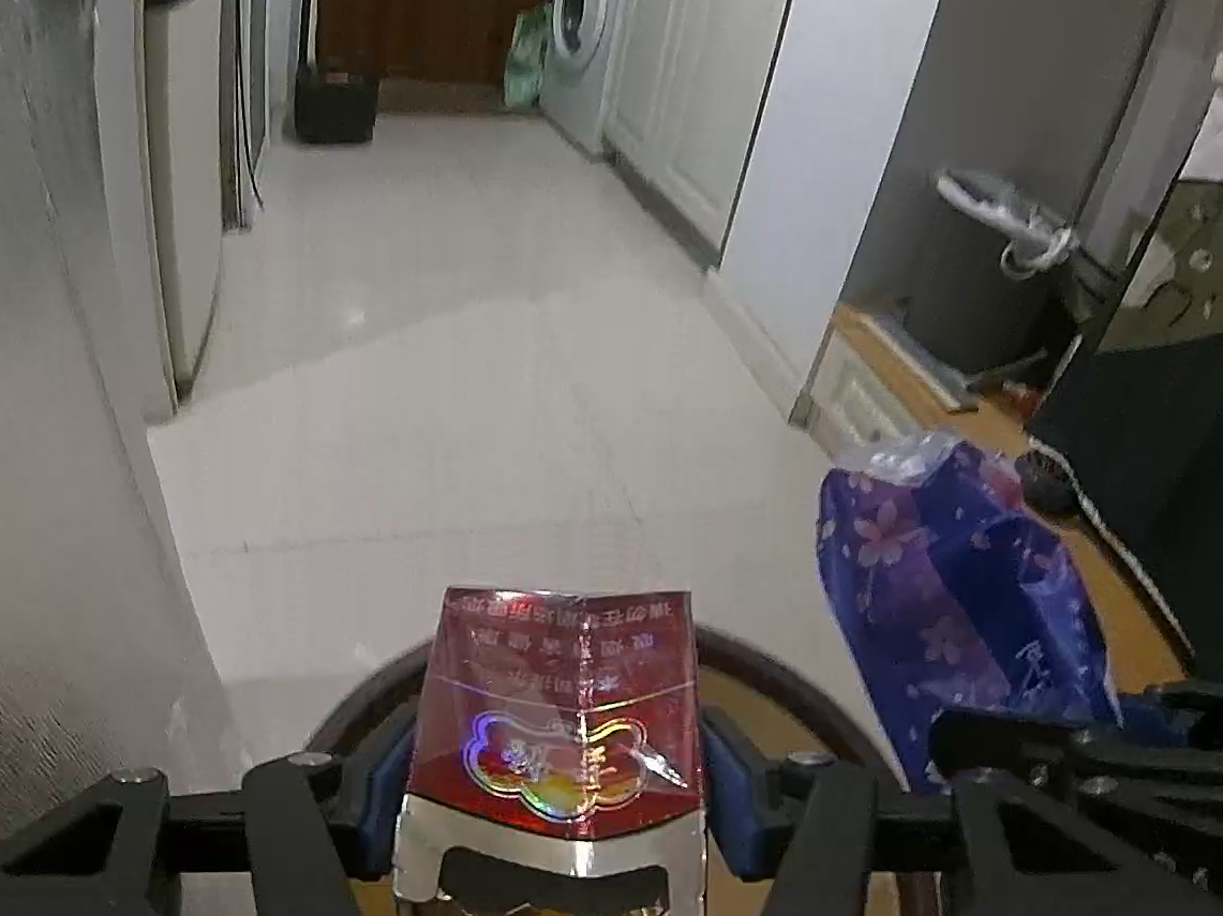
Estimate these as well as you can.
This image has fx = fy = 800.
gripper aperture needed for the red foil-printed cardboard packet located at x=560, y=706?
approx. 1.9 inches
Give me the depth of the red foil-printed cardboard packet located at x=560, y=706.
approx. 5.5 inches
